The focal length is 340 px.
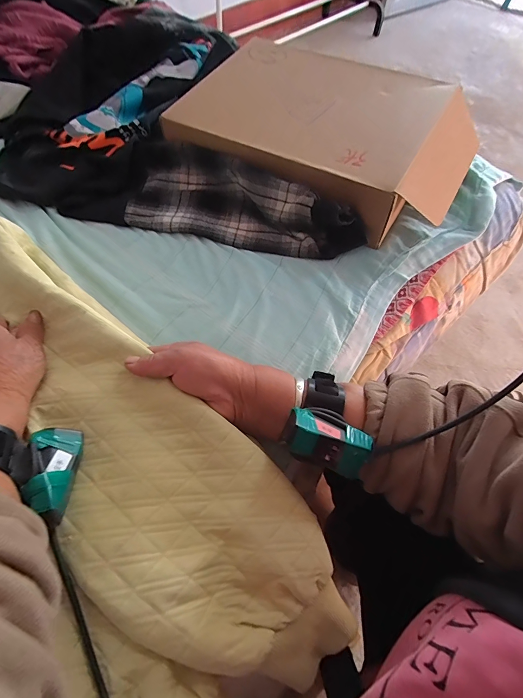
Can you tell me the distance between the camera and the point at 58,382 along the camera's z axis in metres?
0.322

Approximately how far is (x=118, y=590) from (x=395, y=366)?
36.2cm

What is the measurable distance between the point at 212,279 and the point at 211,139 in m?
0.196

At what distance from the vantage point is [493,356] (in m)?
0.953

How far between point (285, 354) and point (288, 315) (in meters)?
0.054

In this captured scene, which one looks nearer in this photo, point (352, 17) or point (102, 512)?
point (102, 512)

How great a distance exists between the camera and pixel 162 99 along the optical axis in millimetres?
598

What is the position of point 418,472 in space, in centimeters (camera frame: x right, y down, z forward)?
(13.1, 10.3, 28.3)

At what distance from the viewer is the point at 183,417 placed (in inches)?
11.91

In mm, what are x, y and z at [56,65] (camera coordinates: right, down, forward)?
(-374, -516, 619)

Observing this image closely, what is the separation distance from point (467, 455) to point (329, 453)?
0.362 ft

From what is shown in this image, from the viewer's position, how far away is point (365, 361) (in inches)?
15.71

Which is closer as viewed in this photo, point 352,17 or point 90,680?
point 90,680

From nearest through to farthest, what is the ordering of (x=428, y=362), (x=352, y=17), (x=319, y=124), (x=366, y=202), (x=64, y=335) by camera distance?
1. (x=64, y=335)
2. (x=366, y=202)
3. (x=319, y=124)
4. (x=428, y=362)
5. (x=352, y=17)

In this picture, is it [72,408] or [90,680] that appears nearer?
[90,680]

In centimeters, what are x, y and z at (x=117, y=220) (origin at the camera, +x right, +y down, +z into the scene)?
(-20.6, -18.3, 48.5)

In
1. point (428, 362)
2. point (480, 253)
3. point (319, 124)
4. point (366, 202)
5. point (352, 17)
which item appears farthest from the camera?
point (352, 17)

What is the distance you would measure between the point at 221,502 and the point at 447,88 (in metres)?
0.587

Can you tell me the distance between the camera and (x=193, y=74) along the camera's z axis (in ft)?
1.971

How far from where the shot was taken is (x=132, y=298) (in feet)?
1.361

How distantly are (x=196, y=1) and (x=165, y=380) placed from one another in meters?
1.962

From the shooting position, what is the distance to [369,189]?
399 millimetres

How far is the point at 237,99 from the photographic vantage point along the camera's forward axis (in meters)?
0.502
